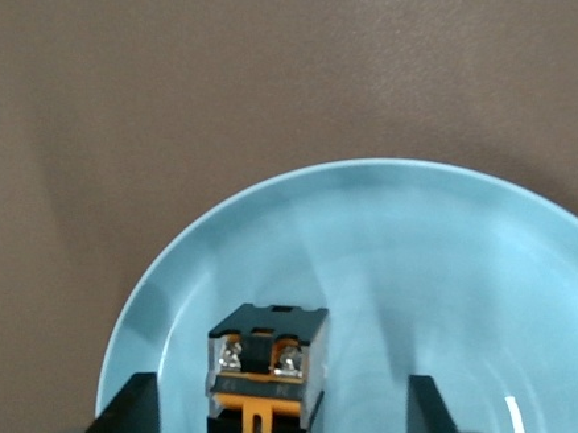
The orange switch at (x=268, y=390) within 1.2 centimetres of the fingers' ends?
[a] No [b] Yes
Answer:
a
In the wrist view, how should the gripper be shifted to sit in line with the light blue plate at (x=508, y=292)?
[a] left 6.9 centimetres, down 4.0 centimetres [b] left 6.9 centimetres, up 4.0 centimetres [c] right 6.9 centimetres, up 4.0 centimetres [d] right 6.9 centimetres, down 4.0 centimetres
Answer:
c
